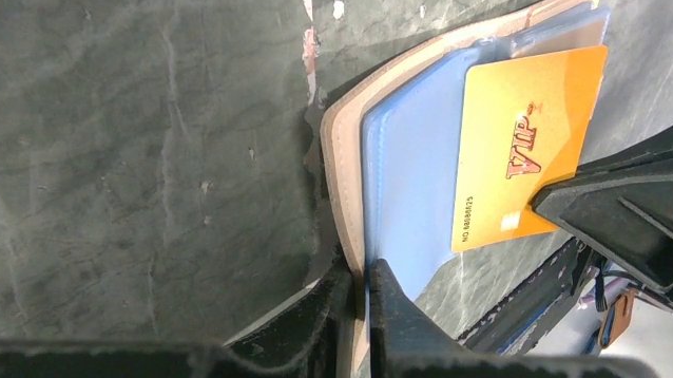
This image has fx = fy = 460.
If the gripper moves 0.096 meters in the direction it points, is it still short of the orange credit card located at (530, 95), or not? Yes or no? No
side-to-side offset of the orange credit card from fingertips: Right: 0.058 meters
